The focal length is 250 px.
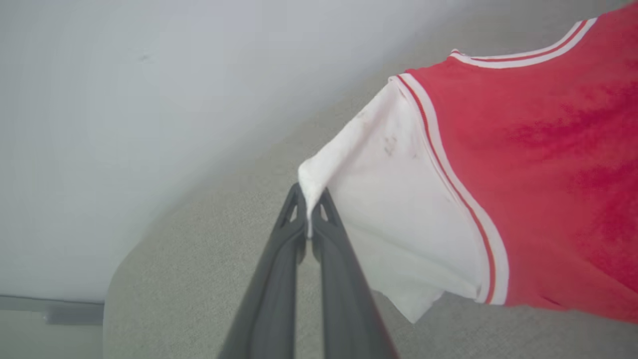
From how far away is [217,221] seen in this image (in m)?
0.35

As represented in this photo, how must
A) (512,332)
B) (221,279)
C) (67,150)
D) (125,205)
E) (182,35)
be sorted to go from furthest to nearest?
(125,205) → (67,150) → (182,35) → (221,279) → (512,332)

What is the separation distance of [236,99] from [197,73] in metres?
0.08

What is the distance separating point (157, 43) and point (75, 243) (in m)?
0.52

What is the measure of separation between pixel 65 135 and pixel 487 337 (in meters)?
0.62

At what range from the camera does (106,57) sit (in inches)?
13.12

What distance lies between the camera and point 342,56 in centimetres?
48.3

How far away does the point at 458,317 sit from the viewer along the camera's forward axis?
0.21 m

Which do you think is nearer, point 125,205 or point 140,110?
point 140,110

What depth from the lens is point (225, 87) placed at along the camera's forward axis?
17.04 inches

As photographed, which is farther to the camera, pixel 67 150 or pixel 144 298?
pixel 67 150

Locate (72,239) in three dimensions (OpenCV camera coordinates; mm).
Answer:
(-558, 152, 528)

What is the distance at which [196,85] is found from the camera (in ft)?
1.35

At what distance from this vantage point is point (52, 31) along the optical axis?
288mm

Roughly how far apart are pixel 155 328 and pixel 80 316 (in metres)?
0.49

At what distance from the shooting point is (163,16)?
0.33 meters

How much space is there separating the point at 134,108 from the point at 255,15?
0.25m

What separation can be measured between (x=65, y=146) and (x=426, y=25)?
72.2cm

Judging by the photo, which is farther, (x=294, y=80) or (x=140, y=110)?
(x=294, y=80)

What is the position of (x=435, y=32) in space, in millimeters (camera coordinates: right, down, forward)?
(267, -315, 534)

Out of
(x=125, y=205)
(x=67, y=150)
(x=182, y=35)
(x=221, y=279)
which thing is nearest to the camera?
(x=221, y=279)

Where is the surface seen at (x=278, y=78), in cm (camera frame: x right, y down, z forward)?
(-7.4, -18.1, 46.2)

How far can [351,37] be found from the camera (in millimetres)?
464
